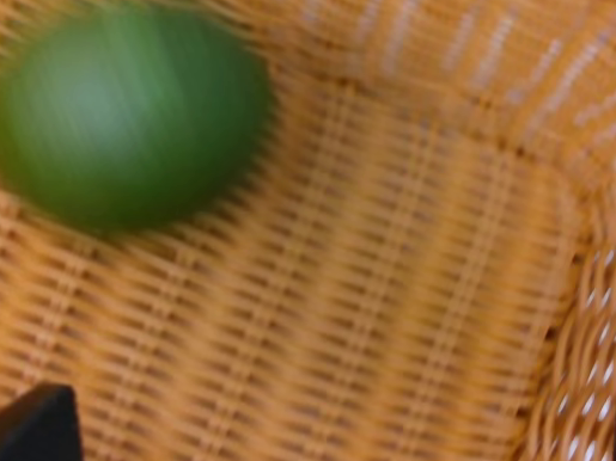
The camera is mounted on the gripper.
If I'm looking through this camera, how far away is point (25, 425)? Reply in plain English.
It's about 4.0 in away.
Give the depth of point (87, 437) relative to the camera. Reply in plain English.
7.8 in, roughly.
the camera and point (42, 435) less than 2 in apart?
No
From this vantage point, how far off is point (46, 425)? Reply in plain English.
Point (46, 425) sits about 4.2 in away.
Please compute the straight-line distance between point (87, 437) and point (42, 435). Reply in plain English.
Close to 3.8 in.
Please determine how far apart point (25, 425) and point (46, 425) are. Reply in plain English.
Looks like 0.2 in.
